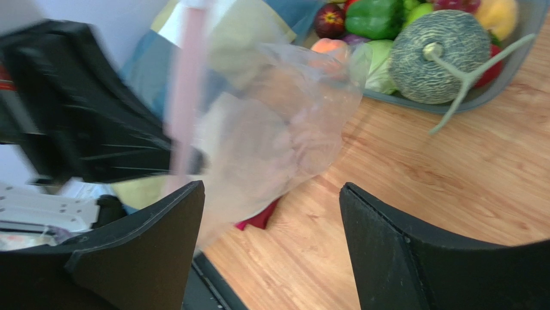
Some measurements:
the grey bowl at pixel (493, 90) along-axis distance ahead of gripper: 0.217 metres.
axial distance tip to the green melon at pixel (439, 54): 0.227 metres.
the green pepper at pixel (371, 16) from gripper fingertips: 0.424 metres.
